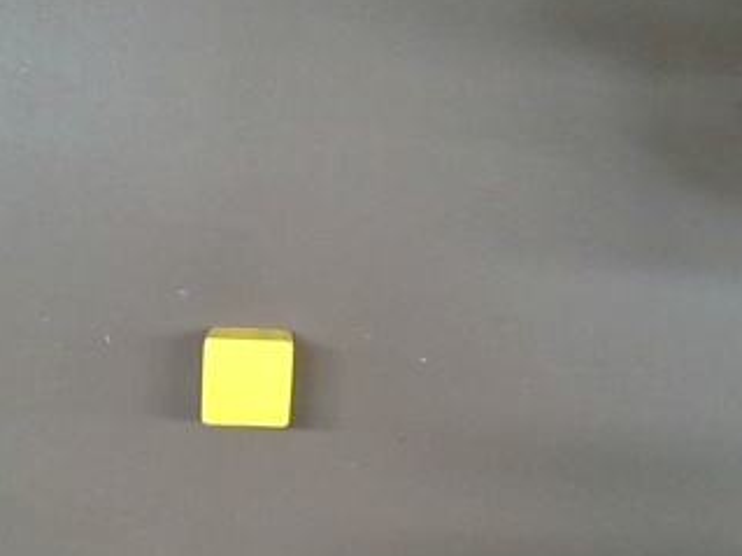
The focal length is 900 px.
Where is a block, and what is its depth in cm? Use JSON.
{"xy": [247, 380], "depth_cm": 49.7}
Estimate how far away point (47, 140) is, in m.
0.53
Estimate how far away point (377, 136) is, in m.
0.53
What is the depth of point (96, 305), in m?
0.55
